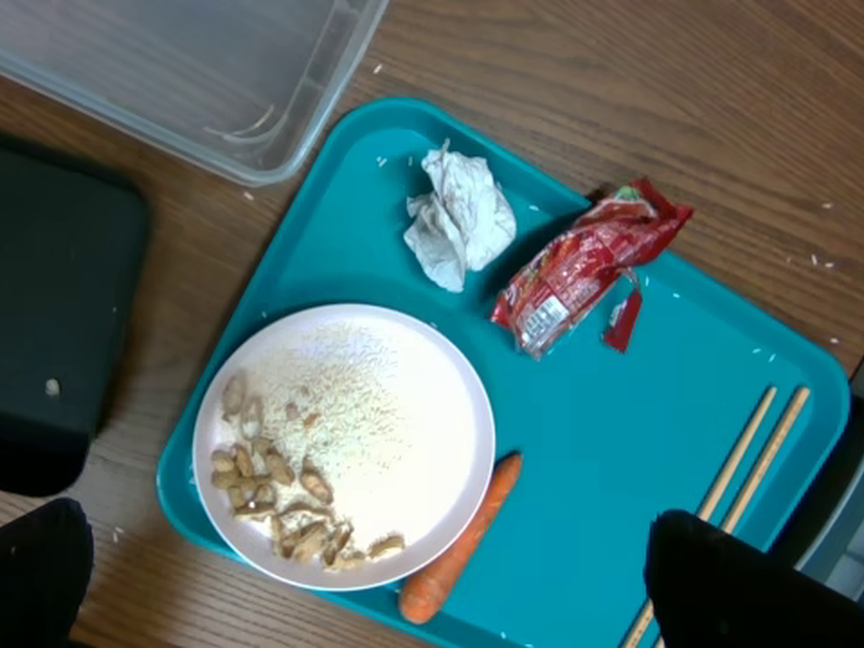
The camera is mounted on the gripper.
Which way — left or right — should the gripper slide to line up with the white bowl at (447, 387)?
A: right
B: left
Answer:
A
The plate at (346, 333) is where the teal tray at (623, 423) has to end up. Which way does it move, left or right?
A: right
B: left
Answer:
B
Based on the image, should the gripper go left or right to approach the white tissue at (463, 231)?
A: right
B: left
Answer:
A
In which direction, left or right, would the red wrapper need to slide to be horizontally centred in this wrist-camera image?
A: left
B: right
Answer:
A
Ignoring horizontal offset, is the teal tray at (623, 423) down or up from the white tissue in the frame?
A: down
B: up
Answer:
A
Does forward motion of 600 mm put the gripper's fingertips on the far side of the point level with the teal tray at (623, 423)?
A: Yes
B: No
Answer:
A
